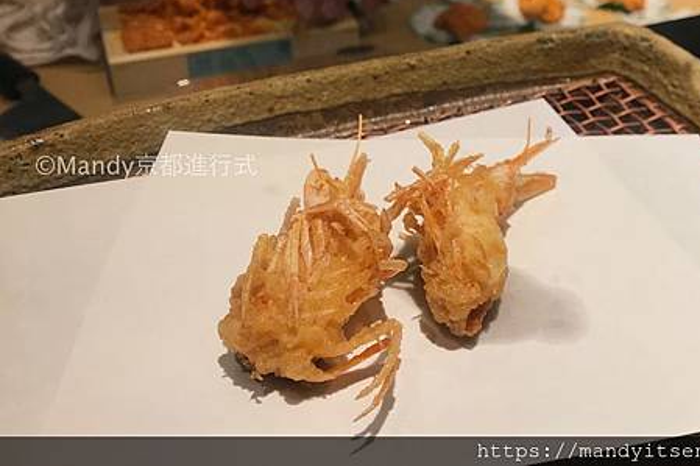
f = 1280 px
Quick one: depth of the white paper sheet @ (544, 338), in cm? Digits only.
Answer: 30.9
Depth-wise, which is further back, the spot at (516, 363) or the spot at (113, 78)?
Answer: spot at (113, 78)
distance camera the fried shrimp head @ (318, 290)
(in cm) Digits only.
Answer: 30.4
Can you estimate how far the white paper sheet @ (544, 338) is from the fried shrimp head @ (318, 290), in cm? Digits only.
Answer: 5.6
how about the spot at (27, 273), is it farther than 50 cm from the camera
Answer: no
